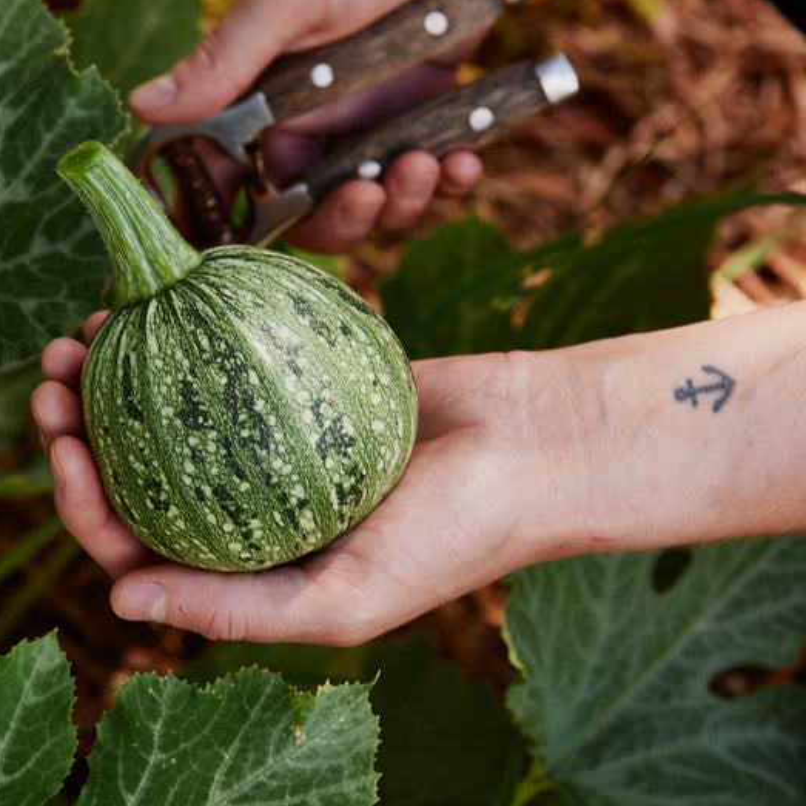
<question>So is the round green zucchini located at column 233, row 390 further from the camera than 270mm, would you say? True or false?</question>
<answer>True</answer>
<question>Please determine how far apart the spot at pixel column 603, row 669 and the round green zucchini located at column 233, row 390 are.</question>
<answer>I'd say 214mm.</answer>
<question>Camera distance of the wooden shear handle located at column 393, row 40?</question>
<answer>821mm or so.</answer>
